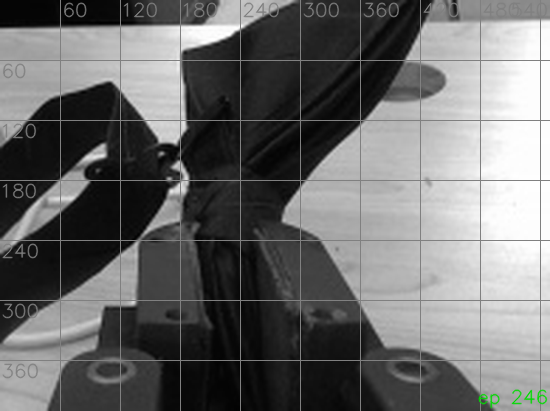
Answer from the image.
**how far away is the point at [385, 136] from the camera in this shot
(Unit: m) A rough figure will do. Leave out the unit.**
0.34

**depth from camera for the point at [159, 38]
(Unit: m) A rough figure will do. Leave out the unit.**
0.48

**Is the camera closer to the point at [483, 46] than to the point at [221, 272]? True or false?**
false

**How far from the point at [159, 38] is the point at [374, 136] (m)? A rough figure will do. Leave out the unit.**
0.22

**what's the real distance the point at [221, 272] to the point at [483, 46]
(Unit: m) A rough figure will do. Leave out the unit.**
0.36

